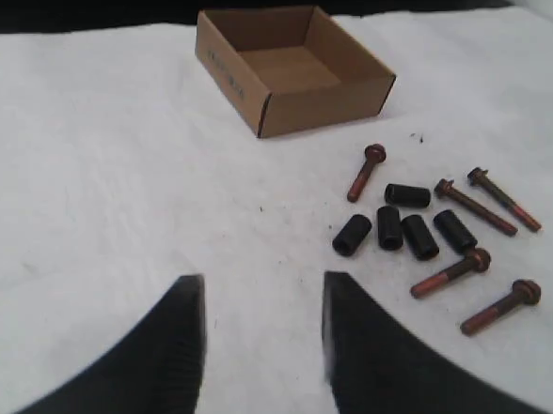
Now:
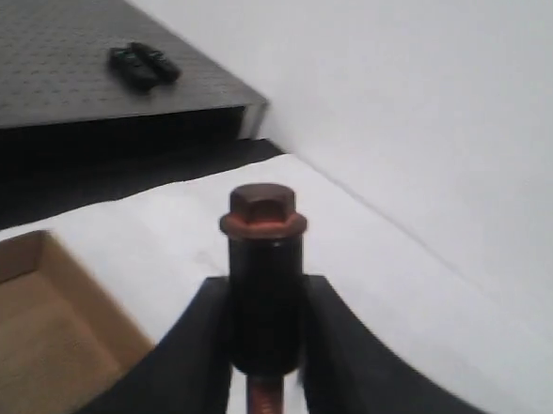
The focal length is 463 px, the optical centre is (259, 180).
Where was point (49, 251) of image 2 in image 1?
[318, 21]
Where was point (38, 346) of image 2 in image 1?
[313, 71]
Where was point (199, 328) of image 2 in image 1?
on the gripper
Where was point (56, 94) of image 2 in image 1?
out of view
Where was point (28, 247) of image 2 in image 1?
[306, 15]
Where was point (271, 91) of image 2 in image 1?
out of view
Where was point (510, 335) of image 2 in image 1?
out of view
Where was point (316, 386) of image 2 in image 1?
on the gripper
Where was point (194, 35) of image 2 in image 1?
out of view
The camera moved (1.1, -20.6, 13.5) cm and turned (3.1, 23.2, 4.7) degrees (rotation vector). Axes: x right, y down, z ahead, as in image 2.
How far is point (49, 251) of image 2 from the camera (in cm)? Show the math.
In image 1: (318, 21)
Lens distortion: small
Without the rotation = (318, 21) rotated by (-3.1, -23.2, -4.7) degrees = (115, 47)
Disparity in y = 47 - 251 = -204 px
Pixels from centre = 47 - 180 = -133 px
Depth = (focal length × move down - pixels from centre × move ahead) / disparity = (463 × (-20.6) - (-133) × 13.5) / (-204) = (-9537.8 - (-1795.5)) / (-204) = -7742.3 / (-204) = 38.0 cm
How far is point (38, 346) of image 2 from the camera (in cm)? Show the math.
In image 1: (313, 71)
Lens distortion: small
Without the rotation = (313, 71) rotated by (-3.1, -23.2, -4.7) degrees = (113, 97)
Disparity in y = 97 - 346 = -249 px
Pixels from centre = 97 - 180 = -83 px
Depth = (focal length × move down - pixels from centre × move ahead) / disparity = (463 × (-20.6) - (-83) × 13.5) / (-249) = (-9537.8 - (-1120.5)) / (-249) = -8417.3 / (-249) = 33.8 cm
